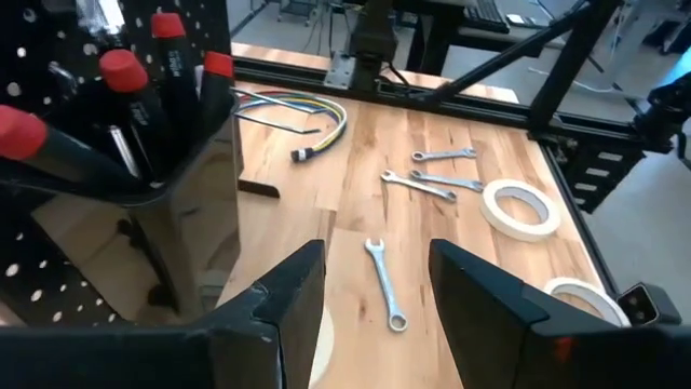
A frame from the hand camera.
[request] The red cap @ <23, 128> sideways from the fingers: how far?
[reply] 10.9 centimetres to the left
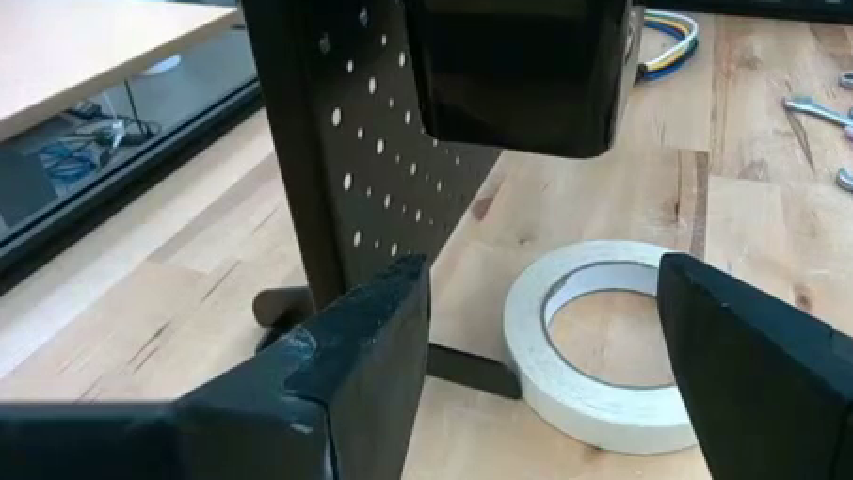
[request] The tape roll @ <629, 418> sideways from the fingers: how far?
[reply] 4.1 centimetres to the right
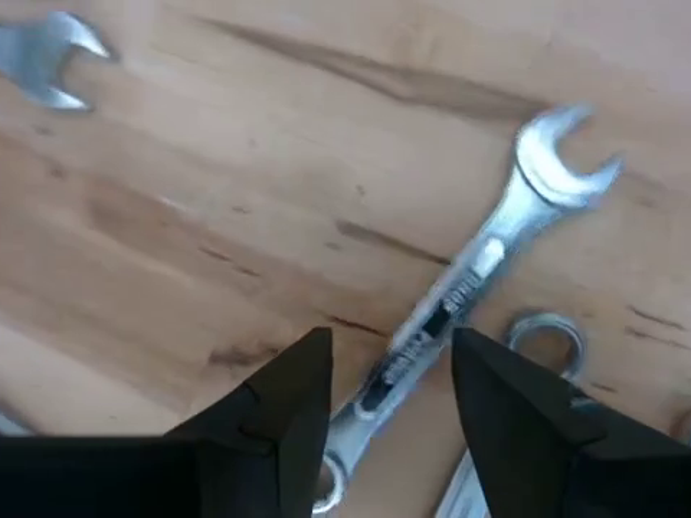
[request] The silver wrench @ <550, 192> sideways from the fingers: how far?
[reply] 3.8 centimetres to the right
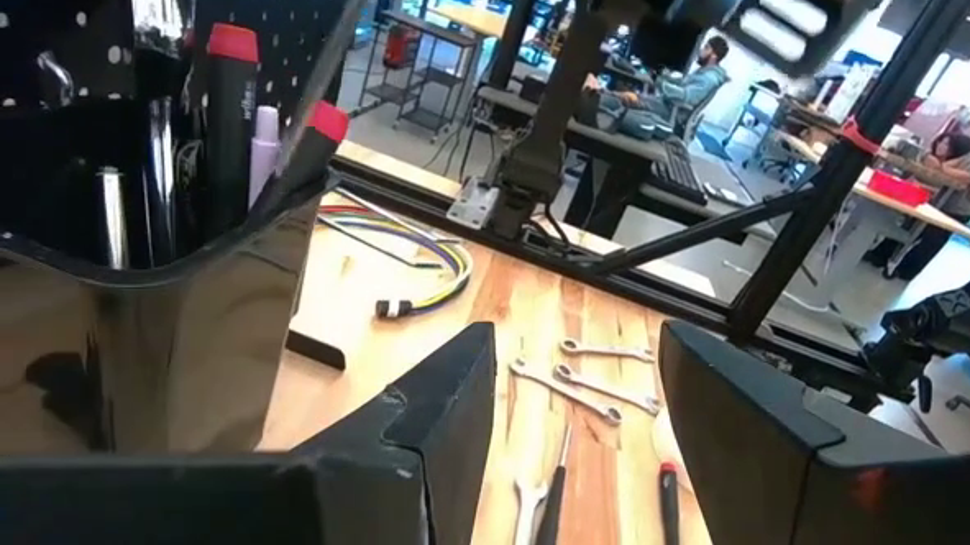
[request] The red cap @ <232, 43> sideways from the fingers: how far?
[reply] 10.5 centimetres to the left
